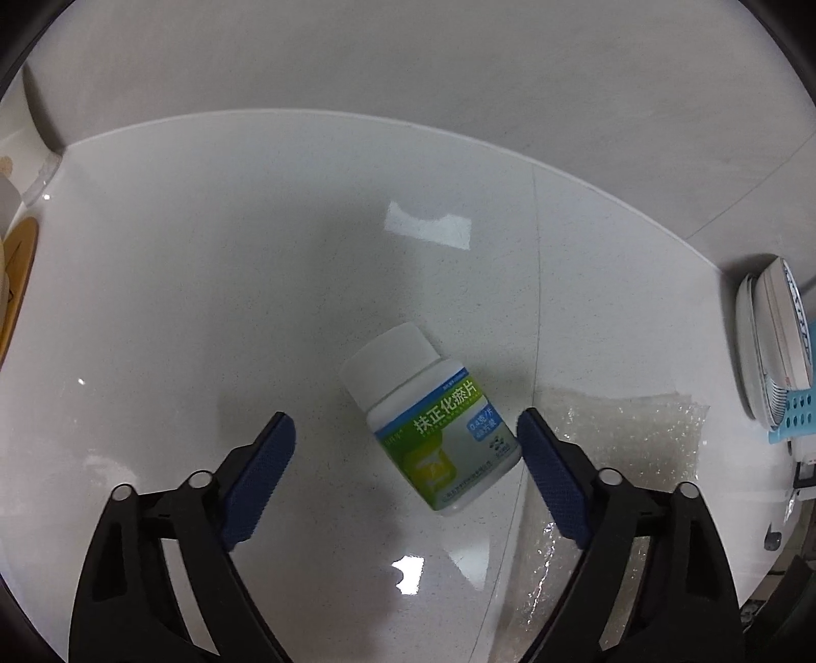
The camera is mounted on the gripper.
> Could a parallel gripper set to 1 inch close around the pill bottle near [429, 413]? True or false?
false
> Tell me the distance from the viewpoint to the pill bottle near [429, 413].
roughly 4.0 inches
